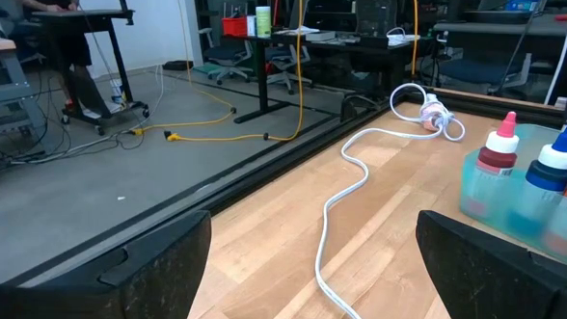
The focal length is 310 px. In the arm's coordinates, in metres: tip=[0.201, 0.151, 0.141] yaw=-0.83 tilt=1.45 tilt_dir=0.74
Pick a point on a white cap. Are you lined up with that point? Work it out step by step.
White cap: at (558, 159)
Where the gripper would land if lowered straight down: below the picture
Offset right in the picture ≈ 0.243 m
Offset up in the picture ≈ 0.174 m
Picture right, in the arm's axes = (cos(yaw), sin(yaw)) = (cos(-0.83), sin(-0.83)) = (0.675, -0.738)
Picture up, in the arm's axes = (-sin(yaw), cos(yaw)) = (0.738, 0.675)
Move = offset right * picture right + offset up * picture up = 0.243 * (0.675, -0.738) + 0.174 * (0.738, 0.675) = (0.292, -0.062) m
Target = tip + move = (0.201, 0.151) + (0.292, -0.062) = (0.493, 0.089) m
Distance to move = sqrt(0.292^2 + (-0.062)^2) = 0.299 m
Lined up (within 0.02 m)? 0.299 >= 0.02, so no
